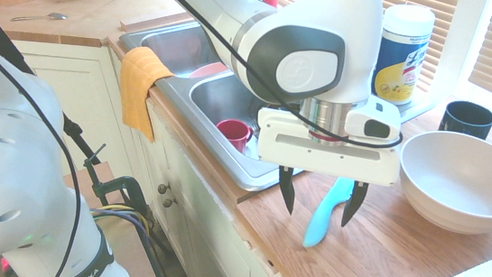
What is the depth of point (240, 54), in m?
0.38
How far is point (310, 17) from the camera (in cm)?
36.7
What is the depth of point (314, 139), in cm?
48.8
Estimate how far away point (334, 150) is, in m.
0.48
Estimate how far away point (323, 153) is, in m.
0.49
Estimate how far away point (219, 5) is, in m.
0.43
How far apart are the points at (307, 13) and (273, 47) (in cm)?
5.6
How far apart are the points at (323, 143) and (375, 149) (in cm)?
6.7
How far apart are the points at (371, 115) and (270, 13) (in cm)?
17.3
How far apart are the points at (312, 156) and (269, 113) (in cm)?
8.6
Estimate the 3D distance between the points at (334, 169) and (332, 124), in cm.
8.6
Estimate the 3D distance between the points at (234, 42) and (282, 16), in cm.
6.1
